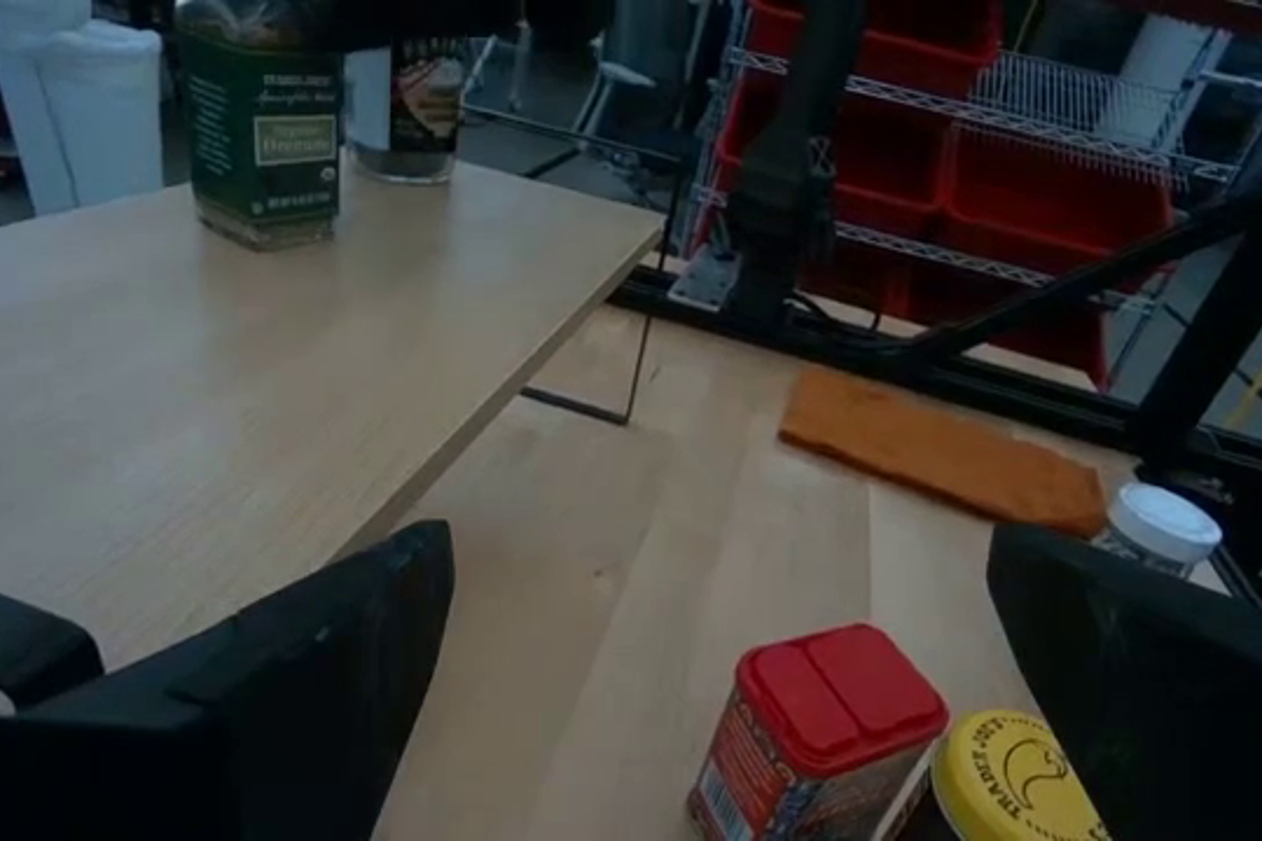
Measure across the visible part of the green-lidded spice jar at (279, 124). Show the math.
True size ≈ 5.2 cm
Opposite edges: (190, 124), (337, 124)
Size in the image = 337 - 190 = 147 px
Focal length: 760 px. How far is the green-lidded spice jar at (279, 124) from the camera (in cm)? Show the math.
Distance from the camera = focal length × true size / size in the image = 760 × 5.2 / 147 = 26.9 cm
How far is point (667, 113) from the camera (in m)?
3.325
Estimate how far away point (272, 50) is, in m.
0.261
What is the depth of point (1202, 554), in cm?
33.4
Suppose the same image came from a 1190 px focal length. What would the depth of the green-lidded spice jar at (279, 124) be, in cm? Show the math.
Distance from the camera = focal length × true size / size in the image = 1190 × 5.2 / 147 = 42.1 cm
